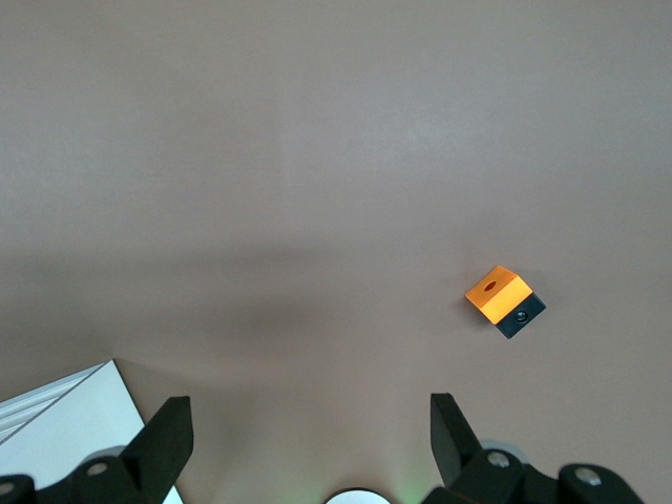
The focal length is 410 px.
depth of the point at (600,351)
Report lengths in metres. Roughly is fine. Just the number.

0.66

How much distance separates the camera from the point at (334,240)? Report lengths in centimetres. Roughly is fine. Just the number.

63

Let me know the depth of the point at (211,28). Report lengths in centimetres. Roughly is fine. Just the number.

58

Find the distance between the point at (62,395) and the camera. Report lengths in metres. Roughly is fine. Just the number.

0.54

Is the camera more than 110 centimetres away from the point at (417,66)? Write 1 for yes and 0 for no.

0

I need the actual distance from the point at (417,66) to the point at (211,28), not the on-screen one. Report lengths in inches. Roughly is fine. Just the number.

12

